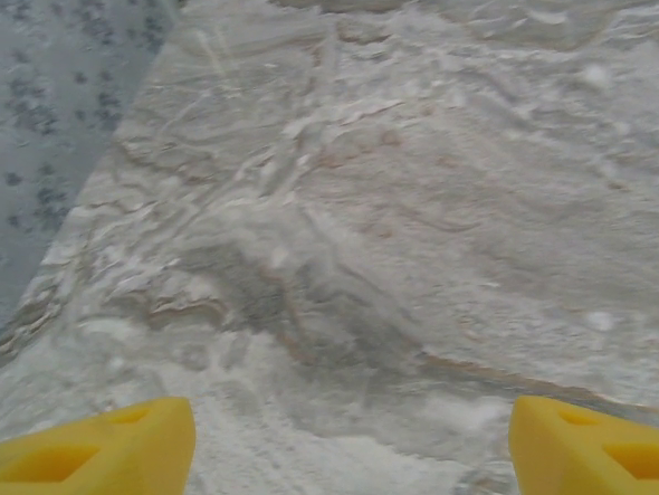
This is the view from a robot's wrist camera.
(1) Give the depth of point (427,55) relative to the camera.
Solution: 33.0 centimetres or so.
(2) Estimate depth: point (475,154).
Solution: I'd estimate 27.4 centimetres.
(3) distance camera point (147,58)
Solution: It's roughly 48.0 centimetres from the lens.
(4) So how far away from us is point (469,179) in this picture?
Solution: 26.6 centimetres, roughly.
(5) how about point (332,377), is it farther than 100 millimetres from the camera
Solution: Yes
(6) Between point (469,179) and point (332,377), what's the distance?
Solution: Best guess: 14.3 centimetres.
